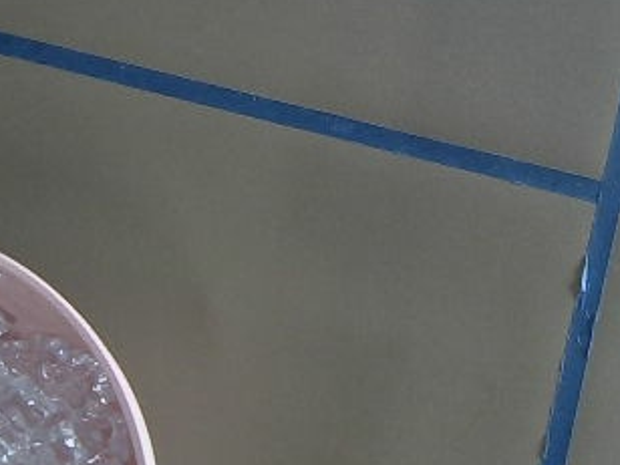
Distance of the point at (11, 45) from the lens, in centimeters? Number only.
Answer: 42.8
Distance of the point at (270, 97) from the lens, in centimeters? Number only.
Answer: 41.4
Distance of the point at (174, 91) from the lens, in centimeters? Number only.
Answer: 41.8
